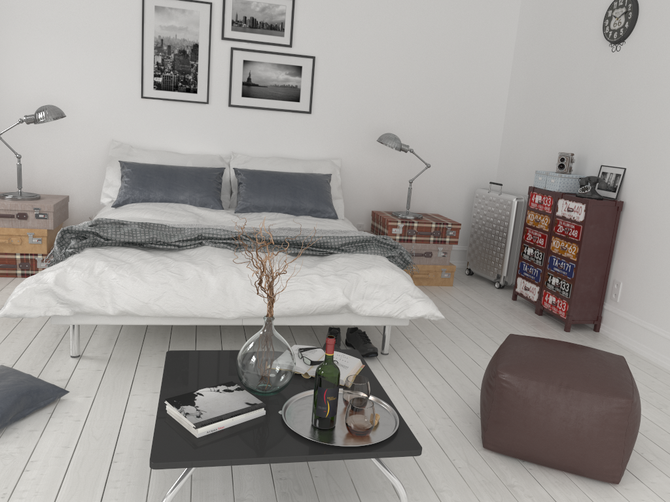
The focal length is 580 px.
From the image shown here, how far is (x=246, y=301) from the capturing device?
9.66ft

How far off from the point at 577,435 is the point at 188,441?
144cm

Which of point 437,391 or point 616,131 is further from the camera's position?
point 616,131

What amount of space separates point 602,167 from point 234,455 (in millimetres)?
3521

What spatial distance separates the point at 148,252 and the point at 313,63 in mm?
2618

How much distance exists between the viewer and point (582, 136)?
4.39 metres

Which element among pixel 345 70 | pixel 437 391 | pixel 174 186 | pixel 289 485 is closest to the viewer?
pixel 289 485

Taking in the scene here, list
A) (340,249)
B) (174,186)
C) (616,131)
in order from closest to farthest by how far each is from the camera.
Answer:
(340,249), (616,131), (174,186)

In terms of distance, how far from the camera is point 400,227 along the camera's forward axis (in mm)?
4794

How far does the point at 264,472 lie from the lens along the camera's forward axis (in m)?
2.15

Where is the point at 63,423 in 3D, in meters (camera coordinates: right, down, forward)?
(-1.10, 0.70, 2.36)

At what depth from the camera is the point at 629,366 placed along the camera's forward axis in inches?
138

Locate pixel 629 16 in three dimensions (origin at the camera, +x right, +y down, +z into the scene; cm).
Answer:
(198, -158, 390)

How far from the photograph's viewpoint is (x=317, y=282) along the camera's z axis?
3060mm

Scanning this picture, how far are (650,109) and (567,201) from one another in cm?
77

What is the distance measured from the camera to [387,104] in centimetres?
526

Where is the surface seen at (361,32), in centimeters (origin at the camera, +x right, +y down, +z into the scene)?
(23, -191, 507)

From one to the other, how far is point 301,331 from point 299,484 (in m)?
1.57

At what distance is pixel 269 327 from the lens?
2.03 meters

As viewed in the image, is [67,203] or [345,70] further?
[345,70]

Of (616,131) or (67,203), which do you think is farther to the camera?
(67,203)

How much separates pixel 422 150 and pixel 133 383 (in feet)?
11.7

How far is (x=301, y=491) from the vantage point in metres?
2.05
